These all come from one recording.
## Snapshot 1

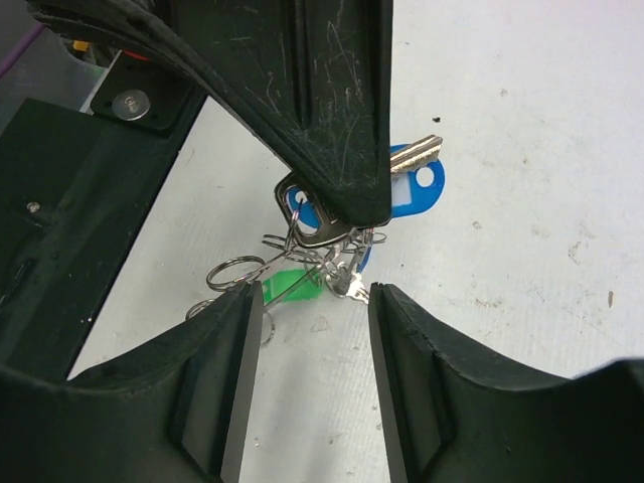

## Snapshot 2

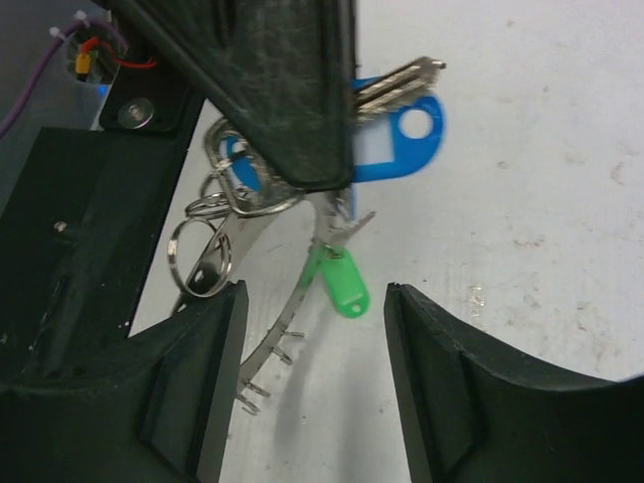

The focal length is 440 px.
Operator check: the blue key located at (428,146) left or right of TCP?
Right.
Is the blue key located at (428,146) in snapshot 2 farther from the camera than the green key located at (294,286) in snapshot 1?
Nope.
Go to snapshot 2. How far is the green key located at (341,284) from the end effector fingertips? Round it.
0.13m.
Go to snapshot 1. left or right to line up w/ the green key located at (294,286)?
Left.
